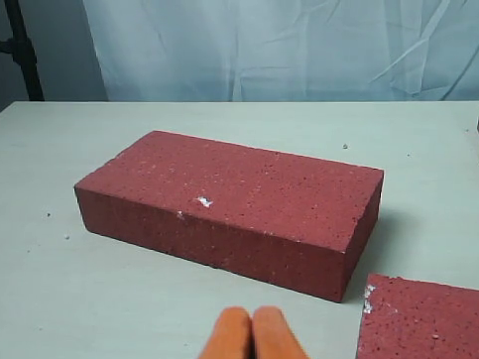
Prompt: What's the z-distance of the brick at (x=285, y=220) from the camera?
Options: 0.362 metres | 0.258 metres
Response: 0.362 metres

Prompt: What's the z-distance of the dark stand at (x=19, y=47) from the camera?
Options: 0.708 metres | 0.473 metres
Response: 0.708 metres

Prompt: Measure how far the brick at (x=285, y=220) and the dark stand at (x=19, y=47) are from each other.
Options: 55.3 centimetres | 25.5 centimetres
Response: 55.3 centimetres

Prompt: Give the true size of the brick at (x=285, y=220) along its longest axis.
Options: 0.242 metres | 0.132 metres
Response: 0.242 metres

